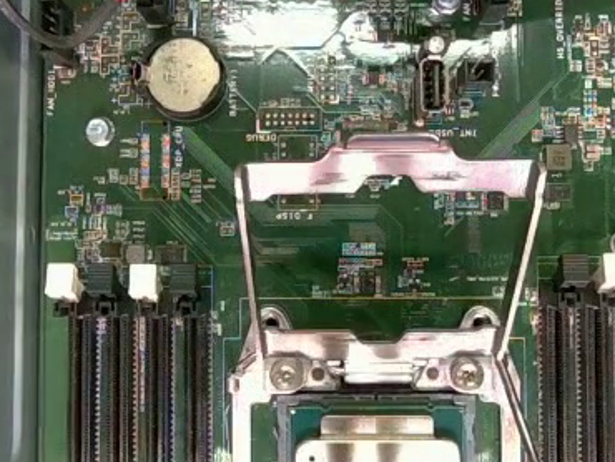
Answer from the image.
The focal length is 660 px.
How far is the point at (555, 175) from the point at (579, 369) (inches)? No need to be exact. 2
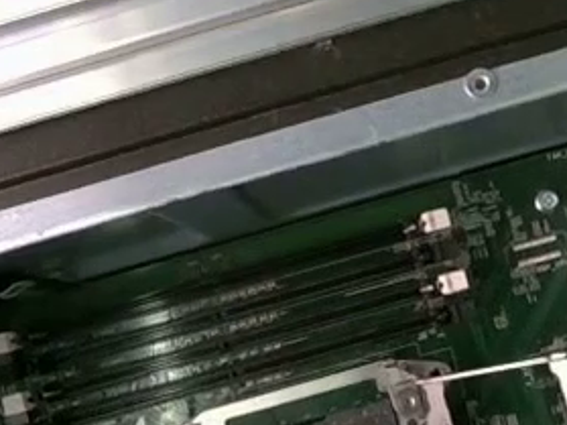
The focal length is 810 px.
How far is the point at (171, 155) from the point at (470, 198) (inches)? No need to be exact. 6
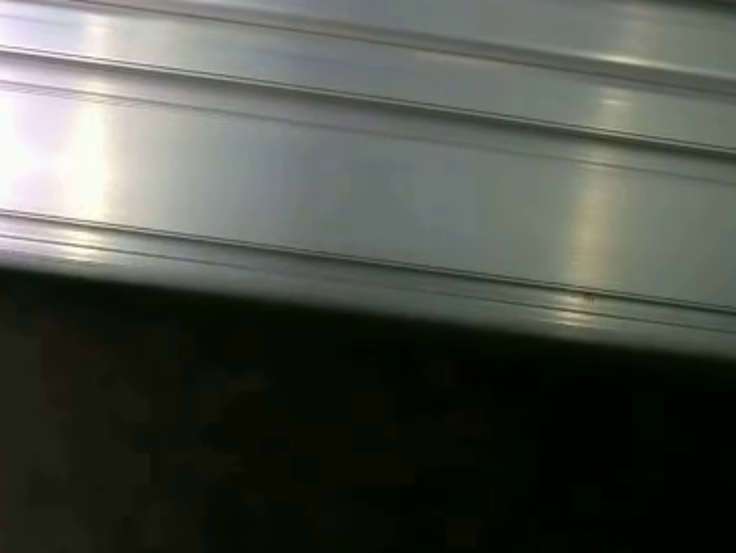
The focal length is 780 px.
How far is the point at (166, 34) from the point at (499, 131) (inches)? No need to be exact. 3
